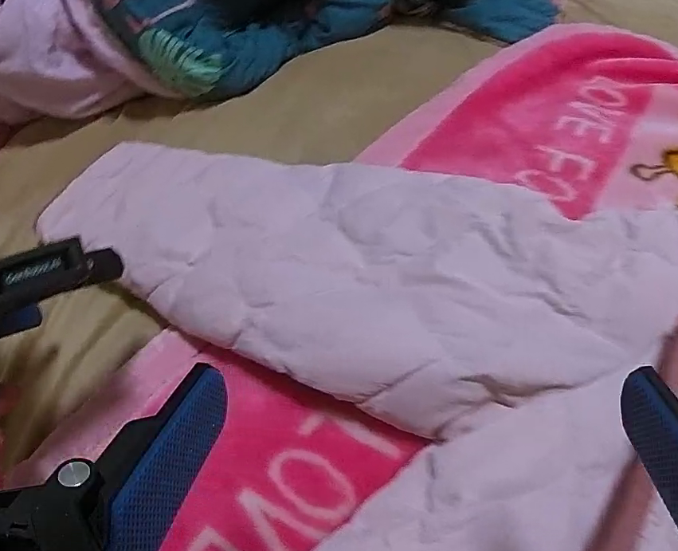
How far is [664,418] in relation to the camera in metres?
0.081

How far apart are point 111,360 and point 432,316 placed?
0.775 ft

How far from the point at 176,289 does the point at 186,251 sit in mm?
34

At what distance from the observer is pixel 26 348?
35.4 cm

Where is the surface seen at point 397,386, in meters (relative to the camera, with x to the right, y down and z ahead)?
(0.027, 0.054, 0.233)

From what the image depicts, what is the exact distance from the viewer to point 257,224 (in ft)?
1.125

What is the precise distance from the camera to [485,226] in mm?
288

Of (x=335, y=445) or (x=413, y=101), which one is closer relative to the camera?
(x=335, y=445)

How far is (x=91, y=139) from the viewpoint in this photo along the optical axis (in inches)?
22.28

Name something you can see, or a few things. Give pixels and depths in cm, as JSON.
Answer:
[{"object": "bright pink blanket", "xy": [269, 517], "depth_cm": 23.0}, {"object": "pale pink quilted garment", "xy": [468, 350], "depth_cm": 23.2}]

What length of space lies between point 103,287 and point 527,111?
41.1cm

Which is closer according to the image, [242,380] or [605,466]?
[605,466]

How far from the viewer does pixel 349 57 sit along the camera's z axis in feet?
1.857

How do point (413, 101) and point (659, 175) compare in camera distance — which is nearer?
point (659, 175)

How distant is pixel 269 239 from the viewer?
0.326 m

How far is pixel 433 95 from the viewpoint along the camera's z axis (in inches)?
18.82

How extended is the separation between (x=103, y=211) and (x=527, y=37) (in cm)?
51.5

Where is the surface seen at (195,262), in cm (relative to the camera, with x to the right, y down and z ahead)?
(-10.0, -0.7, 32.9)
